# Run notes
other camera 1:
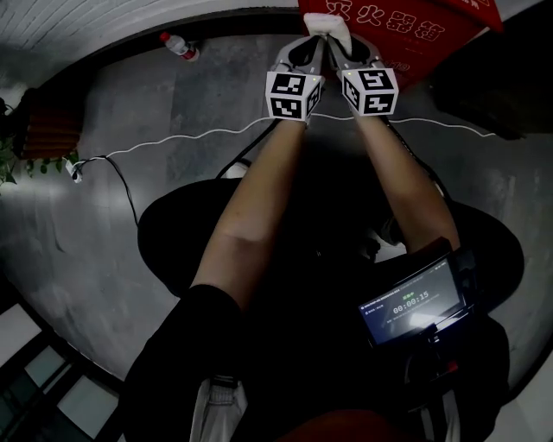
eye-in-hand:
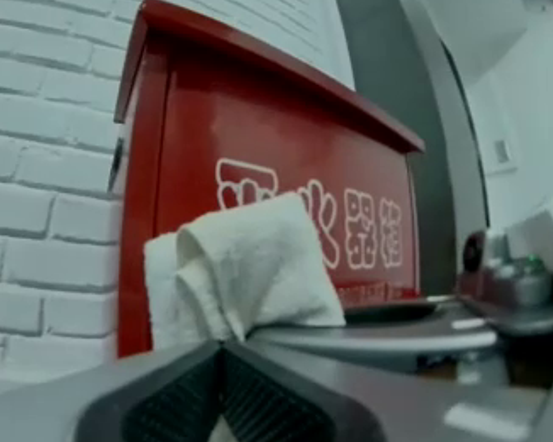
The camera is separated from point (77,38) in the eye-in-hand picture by 262 mm.
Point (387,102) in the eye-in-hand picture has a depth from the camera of 592 mm.
